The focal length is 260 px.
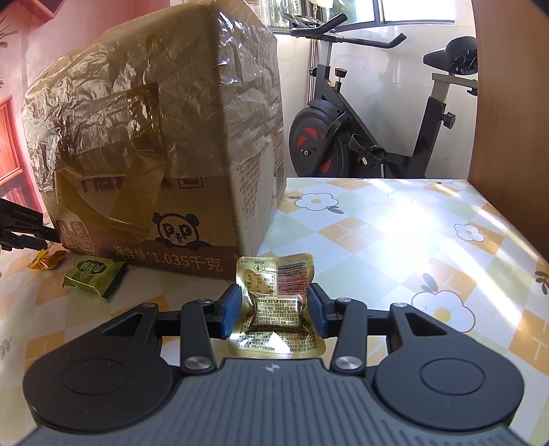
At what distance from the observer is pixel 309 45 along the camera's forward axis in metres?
1.254

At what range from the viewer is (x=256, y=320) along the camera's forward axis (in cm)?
13.1

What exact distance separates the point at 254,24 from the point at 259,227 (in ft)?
0.615

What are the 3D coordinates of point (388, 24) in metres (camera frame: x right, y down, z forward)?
(0.570, -1.006, 0.870)

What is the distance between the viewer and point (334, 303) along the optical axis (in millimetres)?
98

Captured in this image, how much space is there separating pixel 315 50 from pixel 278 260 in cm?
155.3

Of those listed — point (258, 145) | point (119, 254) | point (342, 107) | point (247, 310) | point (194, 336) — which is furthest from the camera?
point (342, 107)

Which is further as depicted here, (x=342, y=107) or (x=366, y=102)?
(x=366, y=102)

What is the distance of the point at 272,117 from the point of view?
0.251m

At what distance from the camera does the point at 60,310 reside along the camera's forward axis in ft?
0.592

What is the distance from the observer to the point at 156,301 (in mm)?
194

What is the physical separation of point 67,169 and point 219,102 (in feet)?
0.564

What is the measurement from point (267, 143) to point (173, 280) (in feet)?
0.515

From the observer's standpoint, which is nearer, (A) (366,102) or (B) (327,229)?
(B) (327,229)

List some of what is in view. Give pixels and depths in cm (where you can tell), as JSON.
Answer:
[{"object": "exercise bike", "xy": [361, 130]}, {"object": "cardboard box", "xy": [164, 154], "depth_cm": 16.0}, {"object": "brown wooden panel", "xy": [507, 103]}, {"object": "green snack packet", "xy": [95, 276], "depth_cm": 20.3}, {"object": "gold foil snack packet", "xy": [276, 310], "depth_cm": 13.5}]

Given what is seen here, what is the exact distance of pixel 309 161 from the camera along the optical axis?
1259mm

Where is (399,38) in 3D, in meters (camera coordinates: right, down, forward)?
(0.523, -0.784, 0.745)

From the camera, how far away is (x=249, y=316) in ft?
0.433
